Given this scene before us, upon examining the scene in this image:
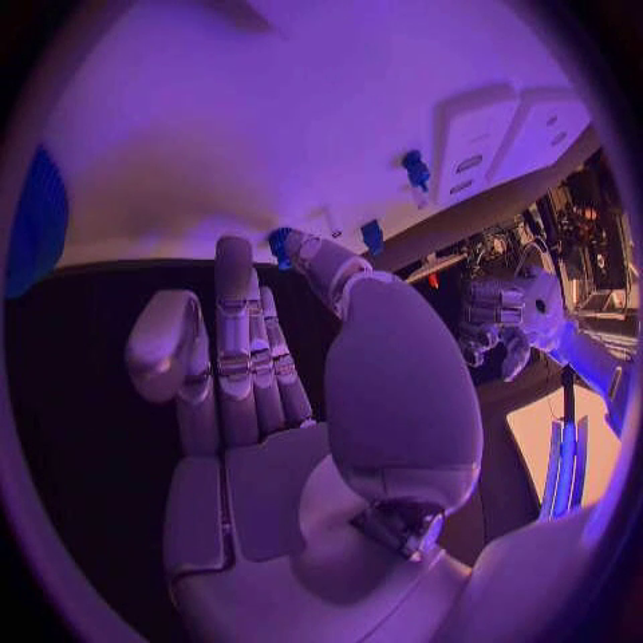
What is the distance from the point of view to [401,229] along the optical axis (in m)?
0.213

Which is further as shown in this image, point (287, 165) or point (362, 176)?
point (362, 176)

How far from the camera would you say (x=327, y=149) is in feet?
0.235

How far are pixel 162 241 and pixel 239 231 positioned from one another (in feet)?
0.158

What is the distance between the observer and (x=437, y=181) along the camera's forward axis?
11.0 cm

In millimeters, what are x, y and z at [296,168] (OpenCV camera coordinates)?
(-10, -61, 77)

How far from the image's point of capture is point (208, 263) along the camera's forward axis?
0.391ft

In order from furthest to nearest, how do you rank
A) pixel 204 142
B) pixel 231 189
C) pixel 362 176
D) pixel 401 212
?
pixel 401 212 > pixel 362 176 > pixel 231 189 > pixel 204 142

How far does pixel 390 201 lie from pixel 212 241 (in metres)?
0.143

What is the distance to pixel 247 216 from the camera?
0.096m

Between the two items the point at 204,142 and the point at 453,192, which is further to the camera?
the point at 453,192

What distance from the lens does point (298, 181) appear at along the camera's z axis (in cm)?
8.6

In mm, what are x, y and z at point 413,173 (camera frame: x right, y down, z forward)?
(59, -73, 88)

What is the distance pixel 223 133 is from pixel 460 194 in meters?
0.214

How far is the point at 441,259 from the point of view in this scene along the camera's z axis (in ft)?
4.147

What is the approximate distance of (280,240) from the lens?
0.120 meters

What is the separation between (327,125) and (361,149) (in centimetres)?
2.6

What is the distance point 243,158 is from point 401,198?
134 mm

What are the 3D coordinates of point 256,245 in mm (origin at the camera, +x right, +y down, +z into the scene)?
(-47, -47, 130)

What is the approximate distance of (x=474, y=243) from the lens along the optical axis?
976 mm

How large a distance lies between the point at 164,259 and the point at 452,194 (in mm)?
242

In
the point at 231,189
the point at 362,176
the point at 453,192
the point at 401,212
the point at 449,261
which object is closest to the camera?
the point at 231,189
